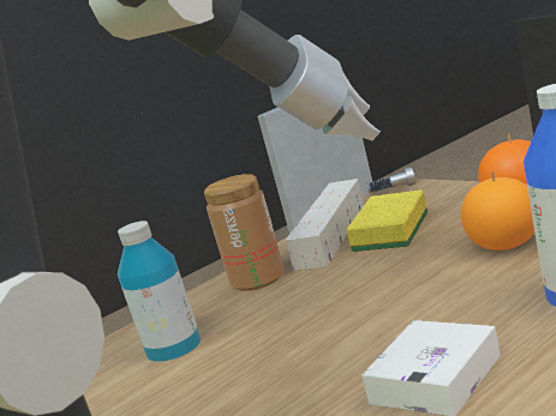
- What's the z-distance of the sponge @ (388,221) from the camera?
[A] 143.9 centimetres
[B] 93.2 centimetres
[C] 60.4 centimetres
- B
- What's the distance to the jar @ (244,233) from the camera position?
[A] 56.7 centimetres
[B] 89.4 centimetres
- B
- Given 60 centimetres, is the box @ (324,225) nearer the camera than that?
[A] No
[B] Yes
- A
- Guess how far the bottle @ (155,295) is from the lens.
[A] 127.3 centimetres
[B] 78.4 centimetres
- B
